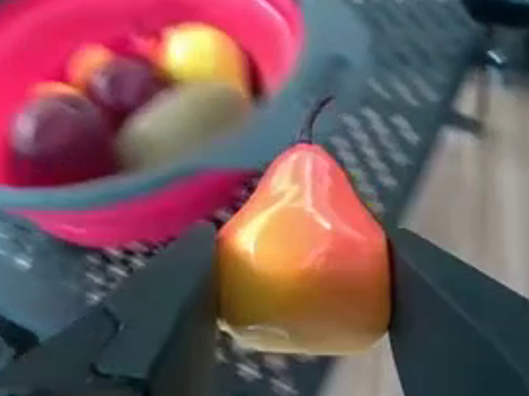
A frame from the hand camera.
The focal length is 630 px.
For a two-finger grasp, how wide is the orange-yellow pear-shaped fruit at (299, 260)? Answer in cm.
2.7 centimetres.
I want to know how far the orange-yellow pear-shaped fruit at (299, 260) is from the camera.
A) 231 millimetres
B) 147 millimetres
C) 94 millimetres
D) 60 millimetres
C)
